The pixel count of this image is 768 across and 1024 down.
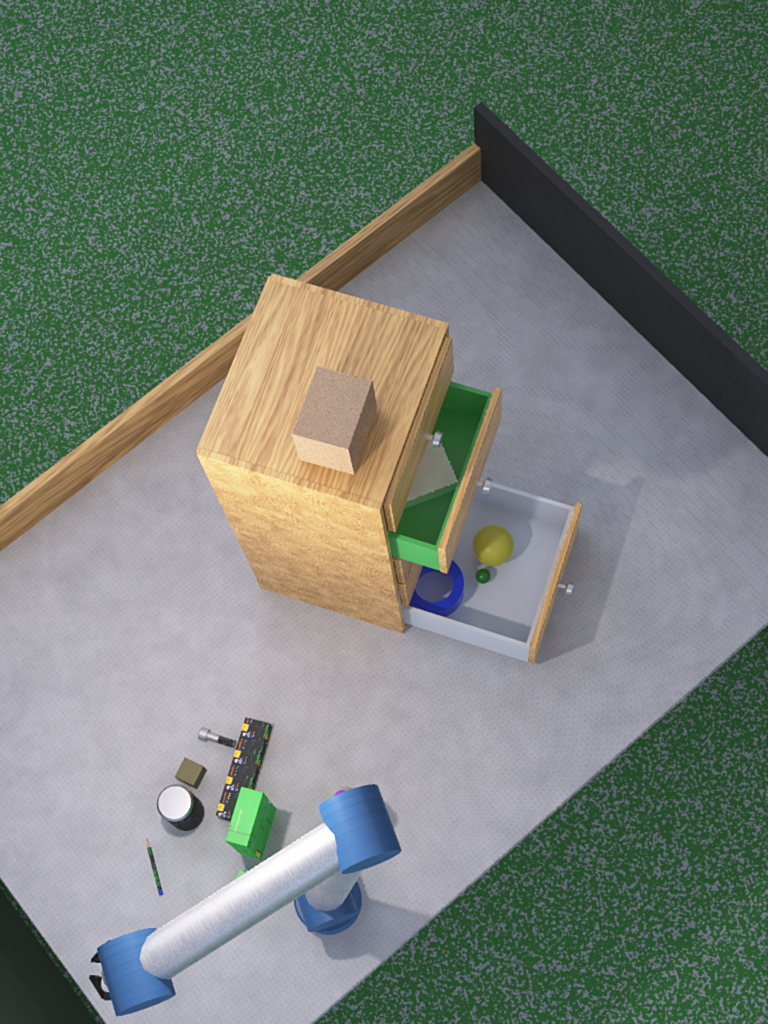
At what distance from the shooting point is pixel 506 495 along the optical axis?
9.570 feet

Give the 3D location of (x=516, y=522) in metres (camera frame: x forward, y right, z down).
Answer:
(2.973, 0.258, 0.020)

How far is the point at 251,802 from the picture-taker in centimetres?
265.2

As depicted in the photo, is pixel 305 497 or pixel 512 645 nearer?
pixel 305 497

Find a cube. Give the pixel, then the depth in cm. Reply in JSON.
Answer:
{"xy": [190, 773], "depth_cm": 281.8}

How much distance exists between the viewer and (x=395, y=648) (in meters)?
2.916

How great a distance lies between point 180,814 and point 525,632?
28.60 inches

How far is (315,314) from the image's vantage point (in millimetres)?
2399

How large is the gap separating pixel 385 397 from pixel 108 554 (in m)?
0.910

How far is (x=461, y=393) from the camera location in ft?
8.345

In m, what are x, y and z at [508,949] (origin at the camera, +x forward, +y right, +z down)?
(3.355, 0.274, 0.963)

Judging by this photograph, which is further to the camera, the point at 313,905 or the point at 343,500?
the point at 313,905

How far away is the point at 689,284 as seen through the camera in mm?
3886

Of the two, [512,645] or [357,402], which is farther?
[512,645]

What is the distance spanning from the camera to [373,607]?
9.246 ft

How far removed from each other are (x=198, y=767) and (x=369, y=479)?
2.646 feet

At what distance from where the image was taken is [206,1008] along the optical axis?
106.73 inches

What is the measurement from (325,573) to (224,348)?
0.585 m
